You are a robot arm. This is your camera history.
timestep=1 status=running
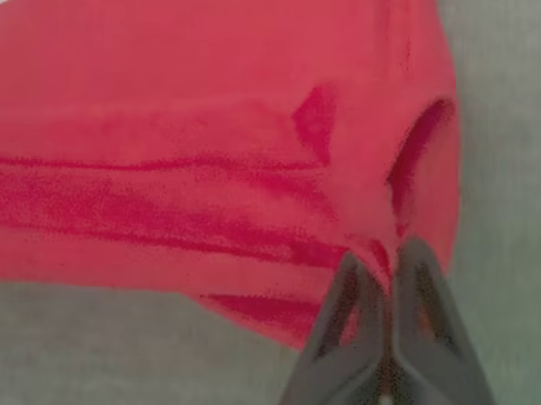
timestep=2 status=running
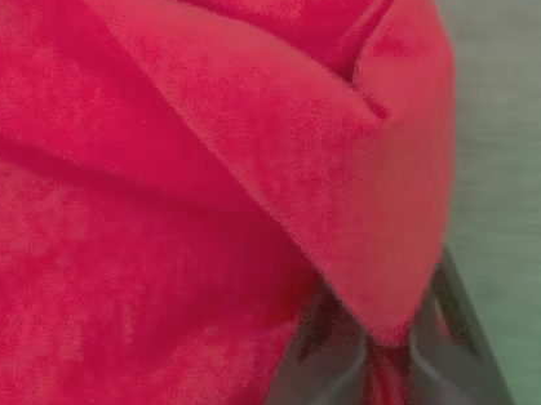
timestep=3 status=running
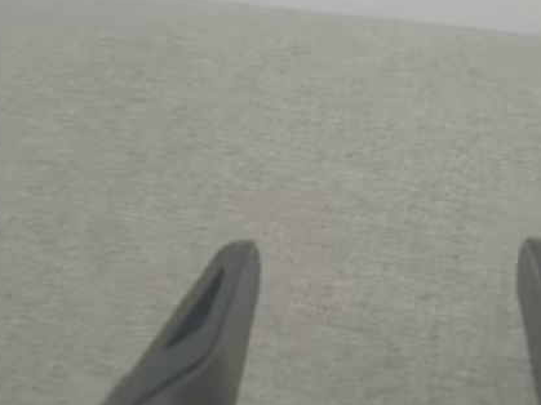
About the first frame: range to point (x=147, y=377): 176 millimeters
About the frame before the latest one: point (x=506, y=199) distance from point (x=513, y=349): 24 millimeters
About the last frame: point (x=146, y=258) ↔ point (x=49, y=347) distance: 42 millimeters
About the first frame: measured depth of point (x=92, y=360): 183 millimeters
